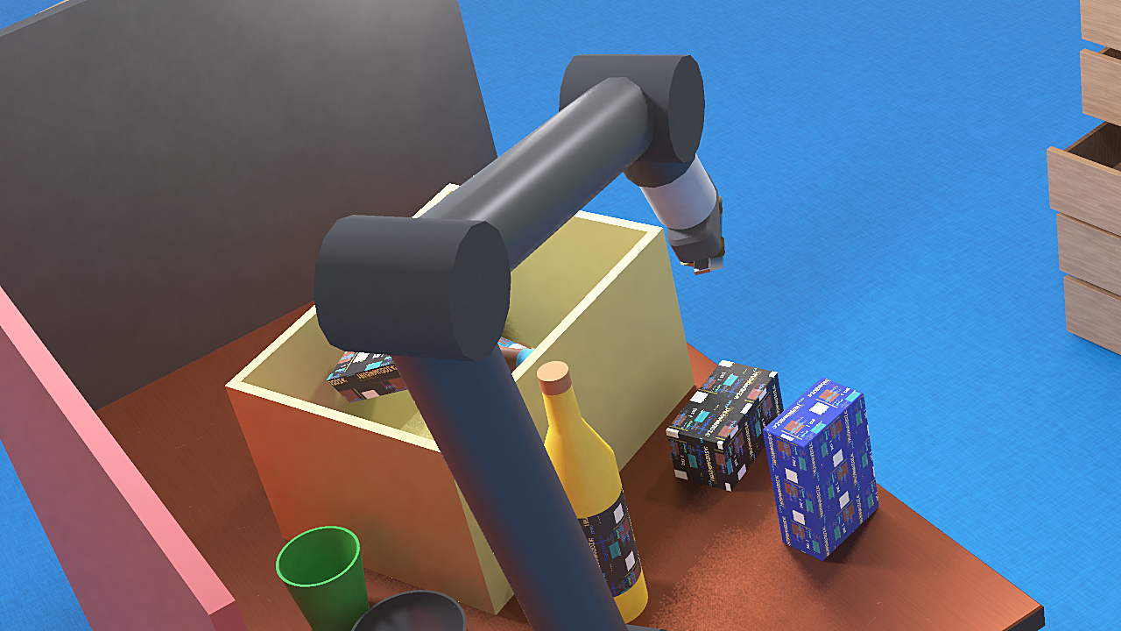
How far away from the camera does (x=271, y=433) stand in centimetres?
200.9

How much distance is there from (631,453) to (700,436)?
0.12m

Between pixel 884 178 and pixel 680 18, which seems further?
pixel 680 18

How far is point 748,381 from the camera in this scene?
208.2cm

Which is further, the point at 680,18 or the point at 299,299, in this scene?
the point at 680,18

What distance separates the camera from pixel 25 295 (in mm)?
2288

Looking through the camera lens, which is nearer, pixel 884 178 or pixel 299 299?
pixel 299 299

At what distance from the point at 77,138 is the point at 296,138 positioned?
28.2 cm

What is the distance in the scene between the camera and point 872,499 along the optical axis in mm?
1967

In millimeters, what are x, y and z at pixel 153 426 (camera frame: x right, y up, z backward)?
(-501, -137, -2354)

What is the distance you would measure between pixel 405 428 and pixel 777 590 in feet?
1.77

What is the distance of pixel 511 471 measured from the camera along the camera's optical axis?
4.517 feet

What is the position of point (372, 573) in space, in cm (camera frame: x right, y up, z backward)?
(-20.2, -27.8, -205.5)

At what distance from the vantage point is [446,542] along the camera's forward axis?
1.94 meters

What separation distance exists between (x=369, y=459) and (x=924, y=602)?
22.35 inches

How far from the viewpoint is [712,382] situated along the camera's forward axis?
2.09 m

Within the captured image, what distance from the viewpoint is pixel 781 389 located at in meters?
3.38
